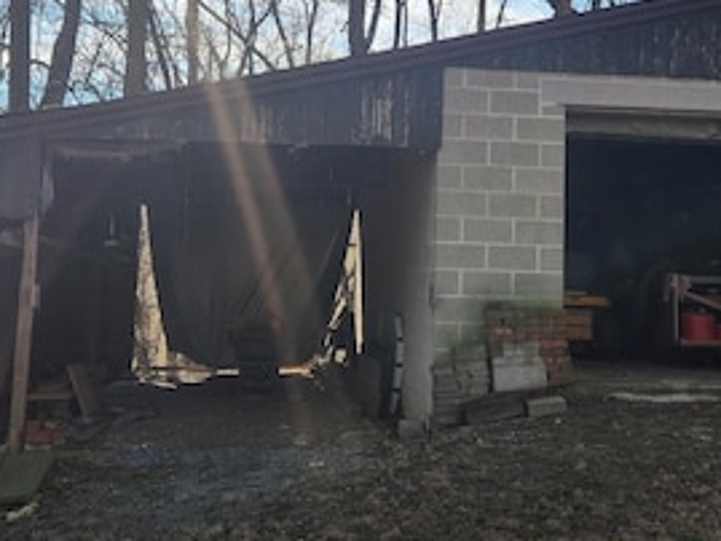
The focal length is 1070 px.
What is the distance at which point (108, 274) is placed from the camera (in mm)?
15538

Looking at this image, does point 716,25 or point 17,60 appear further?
point 17,60

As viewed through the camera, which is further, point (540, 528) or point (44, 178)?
point (44, 178)

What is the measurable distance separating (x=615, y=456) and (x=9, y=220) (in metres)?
6.12

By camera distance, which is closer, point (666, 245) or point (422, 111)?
point (422, 111)

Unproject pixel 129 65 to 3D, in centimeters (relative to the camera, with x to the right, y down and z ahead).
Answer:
(-407, -364, 1877)

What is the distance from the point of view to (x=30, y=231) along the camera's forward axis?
9.32 metres

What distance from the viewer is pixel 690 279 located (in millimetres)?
12252

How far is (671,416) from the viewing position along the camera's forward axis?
915 cm

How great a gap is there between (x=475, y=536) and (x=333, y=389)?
311 inches

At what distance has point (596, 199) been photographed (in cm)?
1442

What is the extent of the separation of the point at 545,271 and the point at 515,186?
2.70 feet

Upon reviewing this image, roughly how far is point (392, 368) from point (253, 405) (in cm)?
260

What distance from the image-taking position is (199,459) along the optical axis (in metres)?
9.54

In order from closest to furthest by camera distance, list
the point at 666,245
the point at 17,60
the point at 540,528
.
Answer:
the point at 540,528 < the point at 666,245 < the point at 17,60

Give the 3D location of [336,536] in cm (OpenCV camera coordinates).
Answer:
(-15, 167, 691)

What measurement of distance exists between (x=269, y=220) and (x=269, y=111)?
5142 mm

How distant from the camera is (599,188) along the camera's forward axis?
568 inches

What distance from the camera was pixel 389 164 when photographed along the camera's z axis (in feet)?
39.3

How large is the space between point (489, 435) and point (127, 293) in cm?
872

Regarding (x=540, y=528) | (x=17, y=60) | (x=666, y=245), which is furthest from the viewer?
(x=17, y=60)

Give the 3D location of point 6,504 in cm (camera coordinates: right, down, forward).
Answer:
(-261, 171, 813)

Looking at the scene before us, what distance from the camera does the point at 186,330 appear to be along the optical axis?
611 inches
